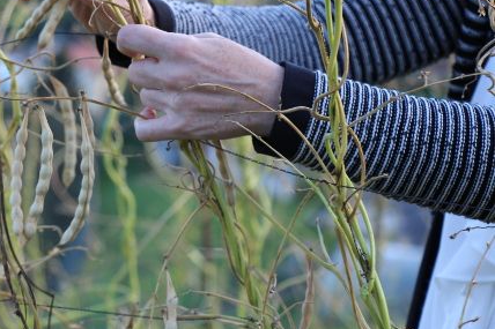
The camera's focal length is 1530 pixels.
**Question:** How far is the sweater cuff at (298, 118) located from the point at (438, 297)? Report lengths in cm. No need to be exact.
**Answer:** 23 cm

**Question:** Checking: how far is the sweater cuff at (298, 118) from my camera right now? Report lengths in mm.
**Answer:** 985 mm

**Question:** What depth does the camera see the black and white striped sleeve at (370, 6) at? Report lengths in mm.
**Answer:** 1219 mm

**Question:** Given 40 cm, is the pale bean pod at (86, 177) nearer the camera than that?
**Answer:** no

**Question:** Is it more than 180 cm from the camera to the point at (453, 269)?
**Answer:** no

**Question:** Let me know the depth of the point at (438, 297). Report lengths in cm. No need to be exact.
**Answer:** 112 cm

